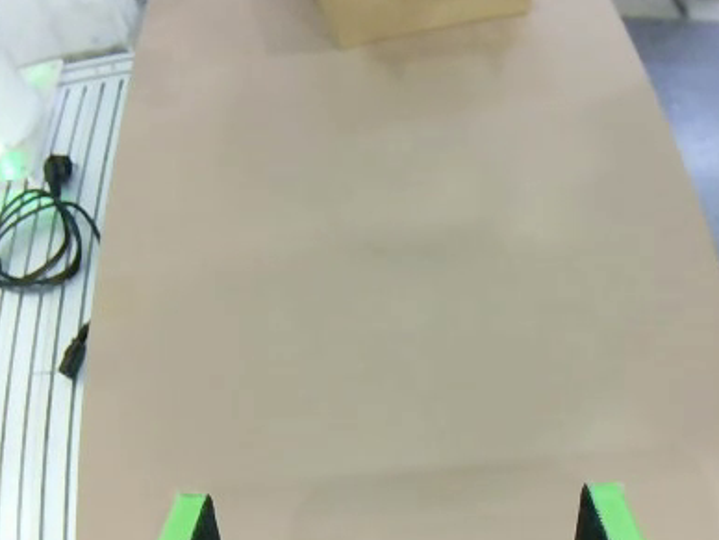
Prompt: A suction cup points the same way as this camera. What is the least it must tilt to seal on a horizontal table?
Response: 31°.

